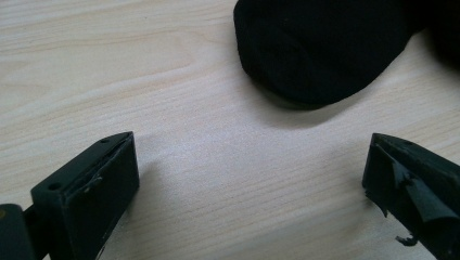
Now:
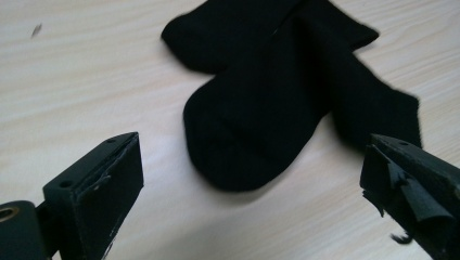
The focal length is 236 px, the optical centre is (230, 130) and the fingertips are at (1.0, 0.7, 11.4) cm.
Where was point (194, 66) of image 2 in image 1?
out of view
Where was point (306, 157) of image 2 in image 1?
[393, 78]
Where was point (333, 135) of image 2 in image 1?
[430, 56]
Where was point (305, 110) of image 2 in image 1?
[390, 24]
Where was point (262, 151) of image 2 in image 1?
[334, 63]
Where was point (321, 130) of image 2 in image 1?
[413, 49]
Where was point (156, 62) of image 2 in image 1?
out of view
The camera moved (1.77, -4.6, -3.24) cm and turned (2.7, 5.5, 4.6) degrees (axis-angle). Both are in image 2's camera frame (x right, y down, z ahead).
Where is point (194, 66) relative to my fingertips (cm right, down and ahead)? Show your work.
Same point in image 1: out of view, so can't triangulate
Depth ≈ 18.6 cm
Right of the camera = (x - centre x) × depth / focal length = (194 - 230) × 18.6 / 236 = -2.8 cm
Down from the camera = (y - centre y) × depth / focal length = (66 - 130) × 18.6 / 236 = -5.0 cm
Offset = (right, down, depth) - fingertips = (-2.8, -5.0, 18.6) - (1.0, 0.7, 11.4) = (-3.8, -5.7, 7.2) cm
Would closing now pinch that exact spot? no
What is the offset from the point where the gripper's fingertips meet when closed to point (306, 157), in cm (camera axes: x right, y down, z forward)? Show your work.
Same point in image 1: (393, 78)
Lens distortion: small
With the camera's turn undone = (393, 78) rotated by (-2.7, -5.5, -4.6) degrees = (356, 81)
Disparity in y = 81 - 157 = -76 px
Pixels from centre = 81 - 130 = -49 px
Depth = (focal length × move down - pixels from centre × move ahead) / disparity = (236 × (-4.6) - (-49) × (-3.24)) / (-76) = (-1085.6 - 158.76) / (-76) = -1244.36 / (-76) = 16.4 cm
Right of the camera = (x - centre x) × depth / focal length = (306 - 230) × 16.4 / 236 = 5.3 cm
Down from the camera = (y - centre y) × depth / focal length = (157 - 130) × 16.4 / 236 = 1.9 cm
Offset = (right, down, depth) - fingertips = (5.3, 1.9, 16.4) - (1.0, 0.7, 11.4) = (4.3, 1.2, 5.0) cm
Would closing now pinch that exact spot? no
